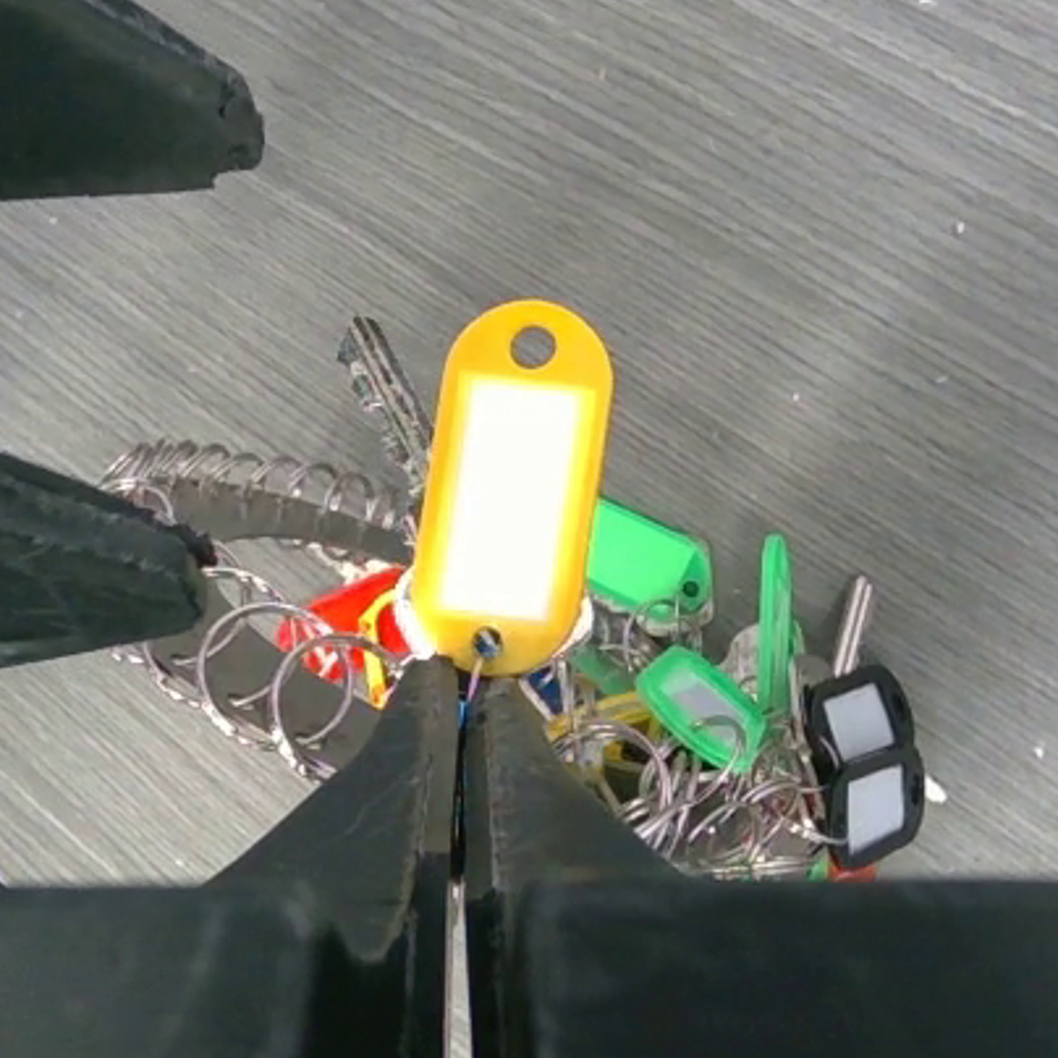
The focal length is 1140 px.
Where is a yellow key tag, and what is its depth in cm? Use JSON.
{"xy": [519, 436], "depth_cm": 14.3}
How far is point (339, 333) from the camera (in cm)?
31.0
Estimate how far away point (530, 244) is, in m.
0.29
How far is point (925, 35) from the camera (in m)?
0.26
